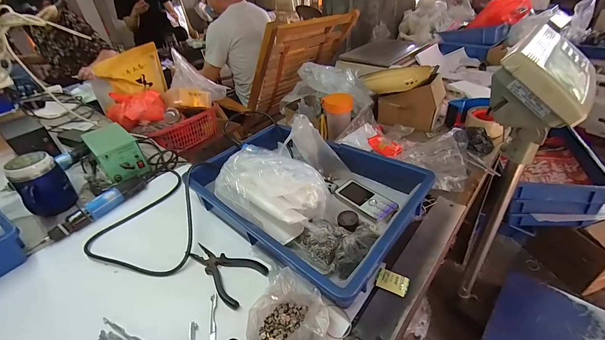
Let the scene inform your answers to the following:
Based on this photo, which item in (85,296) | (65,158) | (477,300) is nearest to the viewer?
(85,296)

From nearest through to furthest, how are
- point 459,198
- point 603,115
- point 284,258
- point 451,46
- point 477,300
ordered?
point 284,258
point 459,198
point 477,300
point 451,46
point 603,115

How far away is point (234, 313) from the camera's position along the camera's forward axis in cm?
44.5

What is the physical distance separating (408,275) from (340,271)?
11.3 cm

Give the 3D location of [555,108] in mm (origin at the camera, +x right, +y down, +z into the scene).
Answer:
(429, -105, 495)

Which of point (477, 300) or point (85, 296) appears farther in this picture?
point (477, 300)

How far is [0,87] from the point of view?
1.023 metres

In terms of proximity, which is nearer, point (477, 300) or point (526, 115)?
point (526, 115)

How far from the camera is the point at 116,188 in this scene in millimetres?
672

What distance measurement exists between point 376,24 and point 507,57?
1.205 metres

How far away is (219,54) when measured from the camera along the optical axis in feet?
5.376

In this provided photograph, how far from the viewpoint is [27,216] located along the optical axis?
2.229ft

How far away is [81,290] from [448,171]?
2.465 feet

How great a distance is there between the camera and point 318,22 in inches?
54.21

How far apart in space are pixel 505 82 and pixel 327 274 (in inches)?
18.49

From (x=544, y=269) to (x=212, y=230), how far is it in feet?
4.524

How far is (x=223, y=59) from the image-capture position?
1662 mm

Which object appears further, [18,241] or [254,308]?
[18,241]

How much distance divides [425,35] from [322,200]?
1.365 m

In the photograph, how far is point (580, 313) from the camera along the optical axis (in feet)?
3.044

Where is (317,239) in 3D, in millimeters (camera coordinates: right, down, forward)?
(25, 113, 485)

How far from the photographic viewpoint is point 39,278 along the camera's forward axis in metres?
0.527

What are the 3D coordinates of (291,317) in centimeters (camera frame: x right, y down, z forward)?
(-1.5, 21.0, 42.3)
